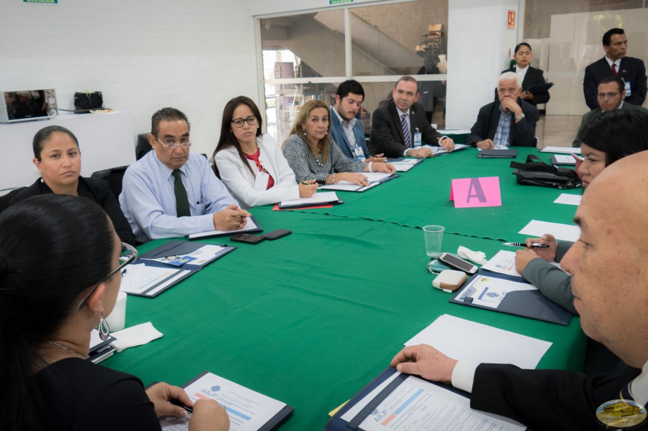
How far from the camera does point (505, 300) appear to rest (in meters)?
1.56

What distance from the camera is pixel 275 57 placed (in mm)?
7938

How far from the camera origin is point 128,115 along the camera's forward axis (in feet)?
18.5

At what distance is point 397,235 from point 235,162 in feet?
4.35

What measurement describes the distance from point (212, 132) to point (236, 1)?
202 centimetres

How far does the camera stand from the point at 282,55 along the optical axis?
7902mm

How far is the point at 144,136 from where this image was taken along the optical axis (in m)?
6.16

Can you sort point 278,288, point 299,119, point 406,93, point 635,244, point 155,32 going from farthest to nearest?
point 155,32
point 406,93
point 299,119
point 278,288
point 635,244

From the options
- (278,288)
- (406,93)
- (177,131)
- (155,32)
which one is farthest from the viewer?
(155,32)

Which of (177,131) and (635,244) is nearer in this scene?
(635,244)

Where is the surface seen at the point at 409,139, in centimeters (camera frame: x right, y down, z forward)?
(83, -74, 477)

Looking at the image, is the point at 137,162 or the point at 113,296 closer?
the point at 113,296

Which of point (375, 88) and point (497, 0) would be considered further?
point (375, 88)

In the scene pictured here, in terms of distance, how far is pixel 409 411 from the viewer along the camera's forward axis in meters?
1.06

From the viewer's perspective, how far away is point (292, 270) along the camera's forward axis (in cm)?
189

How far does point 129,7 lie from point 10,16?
4.62 feet

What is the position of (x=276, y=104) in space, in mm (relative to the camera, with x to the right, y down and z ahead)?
(-801, -1850, 8188)

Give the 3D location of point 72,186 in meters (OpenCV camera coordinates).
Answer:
(-1.31, -0.15, 2.54)

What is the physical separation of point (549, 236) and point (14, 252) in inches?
69.1

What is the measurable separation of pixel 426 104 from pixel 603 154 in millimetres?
4805

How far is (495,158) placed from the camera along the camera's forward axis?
4.12 m

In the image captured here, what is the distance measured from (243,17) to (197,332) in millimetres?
7085

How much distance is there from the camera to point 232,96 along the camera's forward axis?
24.9 ft
